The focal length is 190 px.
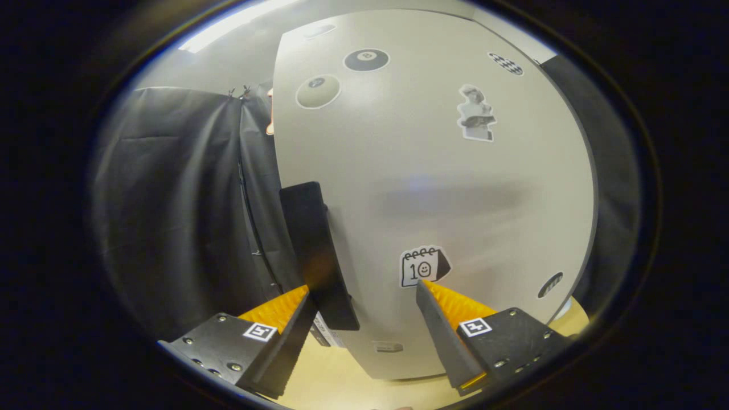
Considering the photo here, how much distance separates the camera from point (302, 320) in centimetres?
9.7

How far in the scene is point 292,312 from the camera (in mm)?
96

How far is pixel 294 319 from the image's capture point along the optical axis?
89mm

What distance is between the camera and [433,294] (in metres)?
0.119

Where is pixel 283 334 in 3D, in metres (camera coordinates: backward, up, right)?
(-0.072, -0.076, -0.047)

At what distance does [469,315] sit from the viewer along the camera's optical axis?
8.5cm

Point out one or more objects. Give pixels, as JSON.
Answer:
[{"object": "flat black rectangular handle", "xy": [316, 250]}, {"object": "light wooden tabletop", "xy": [342, 381]}, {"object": "calendar sticker", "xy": [424, 266]}]

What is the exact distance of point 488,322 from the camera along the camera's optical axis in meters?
0.067

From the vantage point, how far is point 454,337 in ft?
0.219

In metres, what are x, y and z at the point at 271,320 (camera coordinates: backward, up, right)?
(-0.083, -0.075, -0.059)

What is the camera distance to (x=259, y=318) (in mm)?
82
